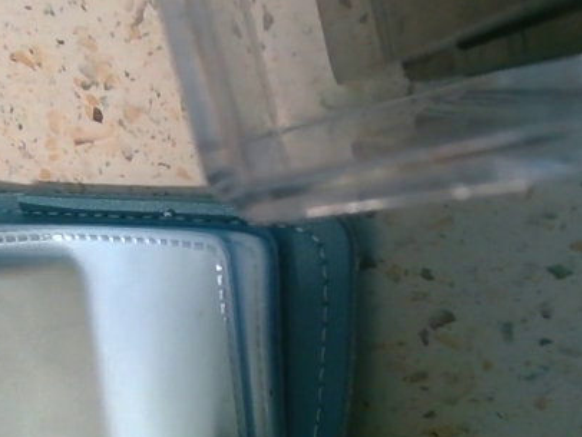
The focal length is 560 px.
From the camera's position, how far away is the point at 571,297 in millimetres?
70

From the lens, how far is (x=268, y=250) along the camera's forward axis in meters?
0.07

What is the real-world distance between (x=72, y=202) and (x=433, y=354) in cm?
6.1

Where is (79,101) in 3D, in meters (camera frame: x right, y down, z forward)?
(-0.033, -0.018, 0.087)

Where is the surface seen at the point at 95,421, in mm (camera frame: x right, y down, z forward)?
(-34, 35, 92)

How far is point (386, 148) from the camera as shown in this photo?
0.237 feet

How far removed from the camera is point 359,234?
7.7 cm

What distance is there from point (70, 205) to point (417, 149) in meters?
0.06

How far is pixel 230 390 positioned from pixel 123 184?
3.6cm

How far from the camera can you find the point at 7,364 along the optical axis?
0.311ft

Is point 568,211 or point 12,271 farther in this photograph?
point 12,271

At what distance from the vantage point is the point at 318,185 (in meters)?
0.08

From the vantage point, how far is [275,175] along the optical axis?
0.08 meters

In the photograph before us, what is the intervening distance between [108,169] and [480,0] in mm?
57

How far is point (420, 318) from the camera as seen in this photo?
0.254ft

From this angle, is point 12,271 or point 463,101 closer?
point 463,101

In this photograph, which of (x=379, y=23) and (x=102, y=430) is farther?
(x=102, y=430)

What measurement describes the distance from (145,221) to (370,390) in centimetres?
4.2

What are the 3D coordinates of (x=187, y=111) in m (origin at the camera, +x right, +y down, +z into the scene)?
(-0.015, -0.015, 0.081)

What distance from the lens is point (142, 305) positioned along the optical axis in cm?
8.2
